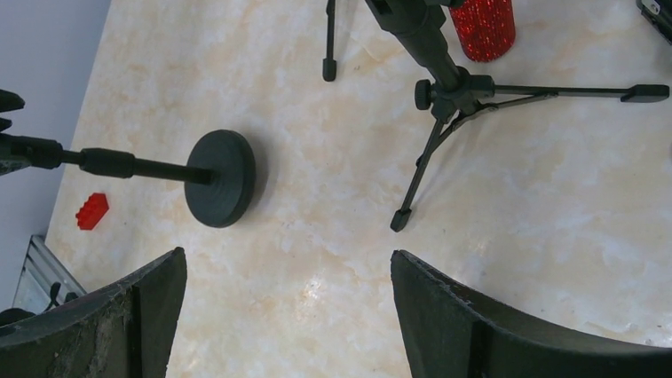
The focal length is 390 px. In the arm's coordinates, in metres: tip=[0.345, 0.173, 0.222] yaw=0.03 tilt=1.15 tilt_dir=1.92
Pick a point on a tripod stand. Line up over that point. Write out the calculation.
Tripod stand: at (407, 9)
Where the gripper would land: (435, 266)
Gap right in the picture ≈ 0.044 m, after correcting for the viewing angle (in raw pixels, the point is left of the landing spot)
Gap up in the picture ≈ 0.106 m
Picture right, in the arm's axes = (cos(yaw), sin(yaw)) = (cos(0.03), sin(0.03)) = (1.000, 0.030)
Picture up, in the arm's axes = (-sin(yaw), cos(yaw)) = (-0.030, 1.000)
Move = gap right × picture right + gap up × picture up = 0.044 × (1.000, 0.030) + 0.106 × (-0.030, 1.000) = (0.041, 0.107) m
Target = tip + move = (0.345, 0.173) + (0.041, 0.107) = (0.386, 0.280) m
Length of the move = √(0.041² + 0.107²) = 0.115 m
Lined up to begin with (within 0.02 m)? 0.115 ≥ 0.02, so no
